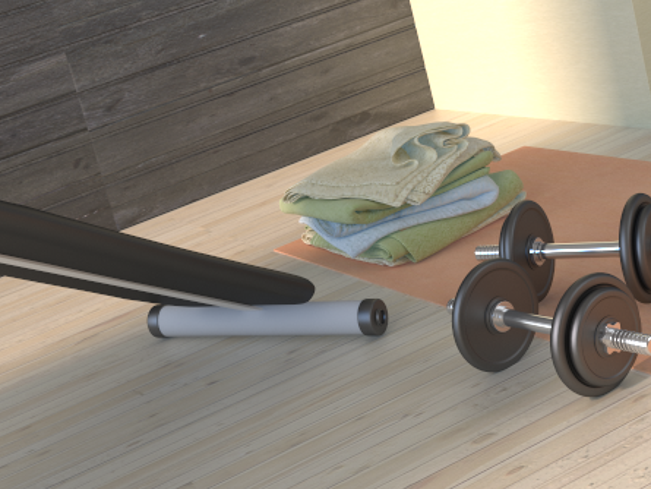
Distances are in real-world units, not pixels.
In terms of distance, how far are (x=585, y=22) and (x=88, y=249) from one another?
175 centimetres

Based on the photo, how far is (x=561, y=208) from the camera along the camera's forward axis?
2.71 meters

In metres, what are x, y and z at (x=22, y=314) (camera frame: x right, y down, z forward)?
(-0.69, 0.16, 2.91)

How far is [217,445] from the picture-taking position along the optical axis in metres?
2.03

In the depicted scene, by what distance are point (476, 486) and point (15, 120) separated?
186 cm

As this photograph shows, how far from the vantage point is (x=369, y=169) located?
9.03ft

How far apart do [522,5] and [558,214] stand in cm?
84

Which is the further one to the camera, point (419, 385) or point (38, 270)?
point (419, 385)

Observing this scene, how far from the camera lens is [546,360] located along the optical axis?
6.74 ft

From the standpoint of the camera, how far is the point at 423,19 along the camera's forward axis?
3.71m

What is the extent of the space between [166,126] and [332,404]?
151 centimetres

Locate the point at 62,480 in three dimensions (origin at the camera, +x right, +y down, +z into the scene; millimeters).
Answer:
(-415, 372, 2040)

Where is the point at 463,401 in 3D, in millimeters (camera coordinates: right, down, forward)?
(201, 232, 1984)

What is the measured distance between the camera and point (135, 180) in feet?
11.1

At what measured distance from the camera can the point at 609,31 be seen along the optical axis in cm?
309

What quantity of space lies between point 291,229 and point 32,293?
63 centimetres

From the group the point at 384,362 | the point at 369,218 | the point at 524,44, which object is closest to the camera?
the point at 384,362

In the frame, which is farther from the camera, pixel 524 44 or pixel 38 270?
pixel 524 44

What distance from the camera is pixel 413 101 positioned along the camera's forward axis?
3791 mm

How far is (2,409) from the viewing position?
2389mm

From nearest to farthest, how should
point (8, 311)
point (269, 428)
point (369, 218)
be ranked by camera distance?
point (269, 428) < point (369, 218) < point (8, 311)

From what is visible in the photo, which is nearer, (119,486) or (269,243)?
(119,486)

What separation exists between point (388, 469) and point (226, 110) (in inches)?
71.6
